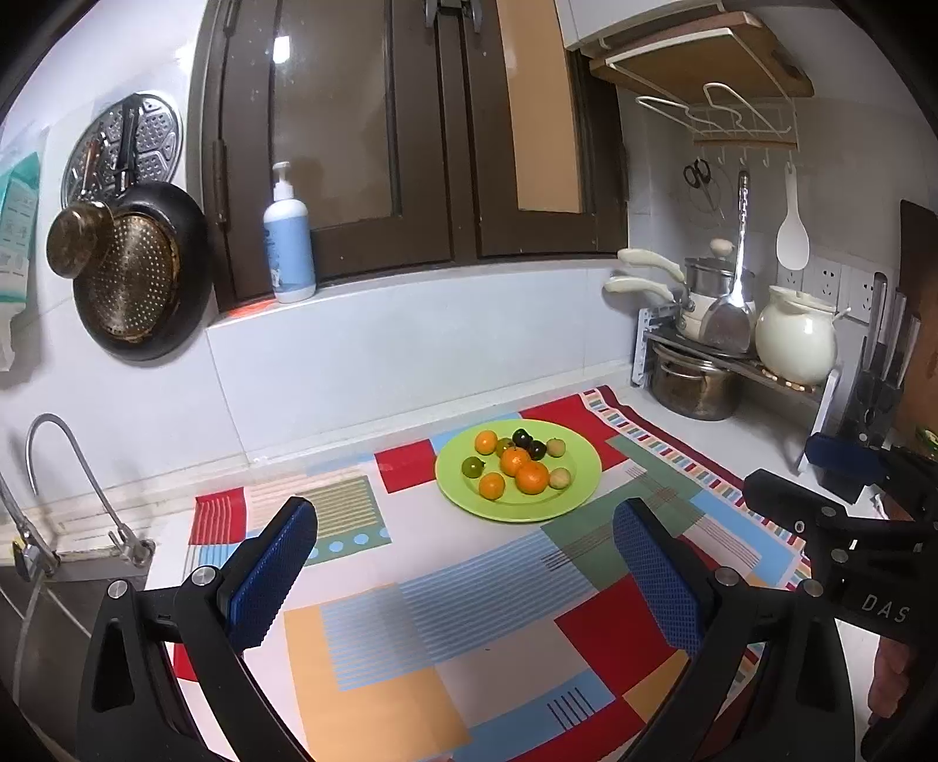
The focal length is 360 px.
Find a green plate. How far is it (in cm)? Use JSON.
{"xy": [578, 493], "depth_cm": 40.1}
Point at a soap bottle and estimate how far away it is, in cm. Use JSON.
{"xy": [289, 247], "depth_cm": 37.2}
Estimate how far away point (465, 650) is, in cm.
25.1
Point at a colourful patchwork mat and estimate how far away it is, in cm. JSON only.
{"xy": [469, 598], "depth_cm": 30.1}
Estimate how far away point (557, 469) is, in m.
0.426
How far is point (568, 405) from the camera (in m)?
0.596
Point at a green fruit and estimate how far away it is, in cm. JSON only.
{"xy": [472, 468], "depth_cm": 45.0}
